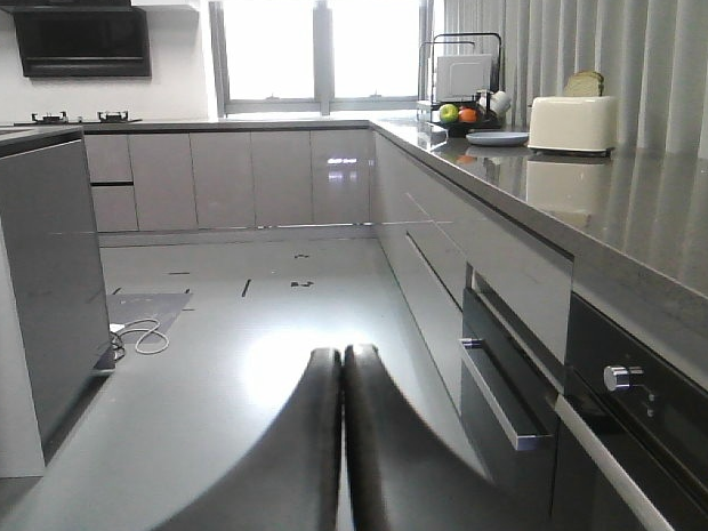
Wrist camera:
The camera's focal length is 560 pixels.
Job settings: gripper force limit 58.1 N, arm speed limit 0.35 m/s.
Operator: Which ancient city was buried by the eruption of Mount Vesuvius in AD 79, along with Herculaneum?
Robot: Pompeii was buried by that eruption.
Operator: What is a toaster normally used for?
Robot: It is used for browning slices of bread with heat.
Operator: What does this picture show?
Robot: It shows a kitchen with grey cabinets, a long stone-like counter and a shiny floor, seen past a dark gripper.
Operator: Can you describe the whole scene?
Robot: A wide, bare floor runs between kitchen units towards a row of cabinets under a bright window. Along the right side is a long counter holding several kitchen items, with pale curtains behind it. The dark fingers of a gripper reach in from the bottom of the view.
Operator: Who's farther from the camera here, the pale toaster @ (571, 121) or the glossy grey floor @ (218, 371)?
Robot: glossy grey floor
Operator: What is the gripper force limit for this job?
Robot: The gripper force limit is 58.1 N.
